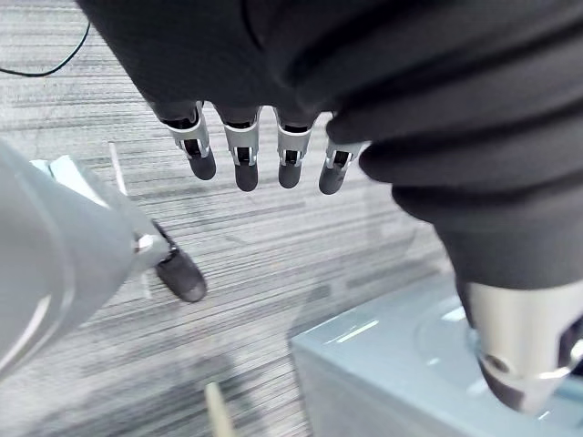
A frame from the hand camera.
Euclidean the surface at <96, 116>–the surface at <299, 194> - 43.6 centimeters
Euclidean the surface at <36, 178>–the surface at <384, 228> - 72.6 centimeters
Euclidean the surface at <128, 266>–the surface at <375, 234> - 61.7 centimeters
